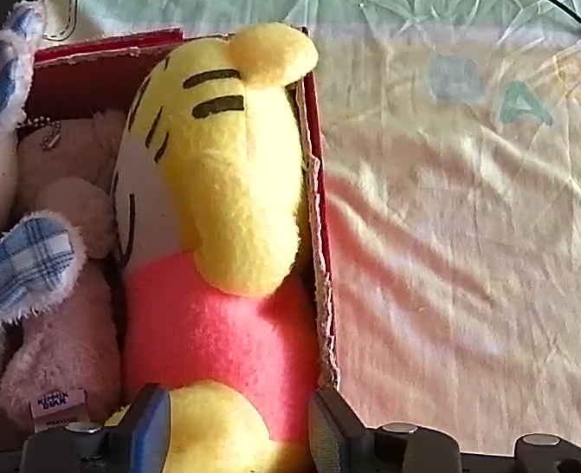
[INFO] farther object (the bedsheet seen at <546, 216> | the spot at pixel <274, 327>): the bedsheet seen at <546, 216>
[INFO] range the bedsheet seen at <546, 216> to the spot at pixel <274, 327>: 223 millimetres
[INFO] deeper object, the spot at pixel <469, 165> vs the spot at pixel <261, 380>: the spot at pixel <469, 165>
